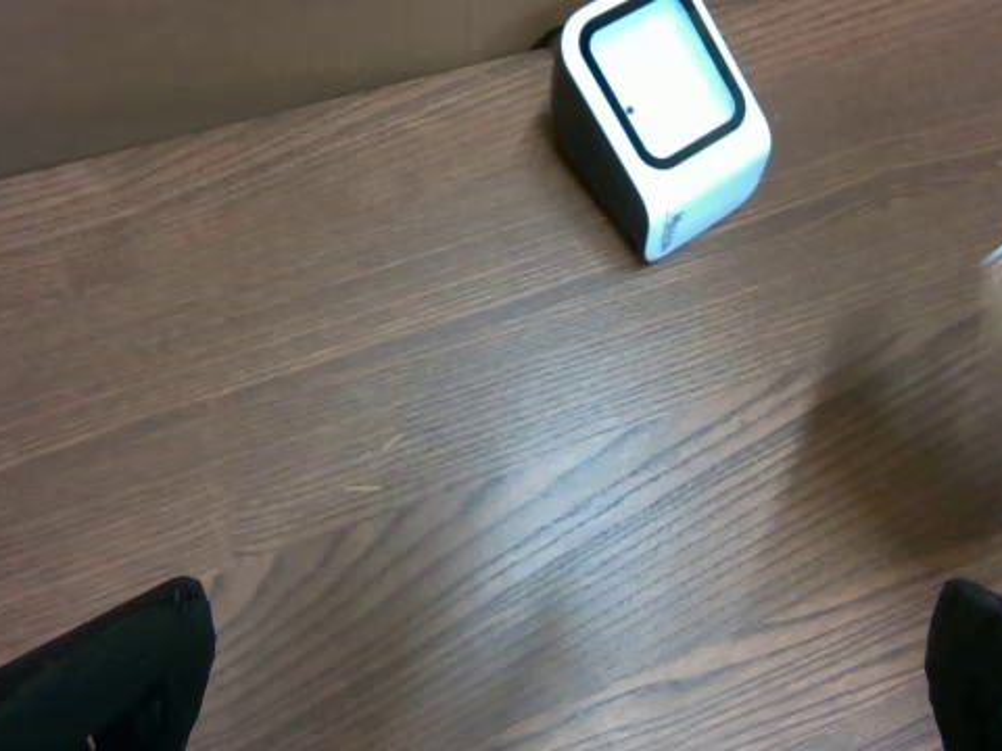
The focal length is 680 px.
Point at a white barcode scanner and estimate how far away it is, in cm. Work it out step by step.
Location: (662, 132)
Endpoints: (571, 162), (736, 67)
Size in pixels = sqrt((736 - 571)^2 + (162 - 67)^2) = 190 px
Actual size ≈ 10.3 cm
Depth = focal length * actual size / size in pixels = 680 * 10.3 / 190 = 36.9 cm
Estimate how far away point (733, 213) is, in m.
0.424
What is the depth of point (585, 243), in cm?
40.9
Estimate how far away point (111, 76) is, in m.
0.359
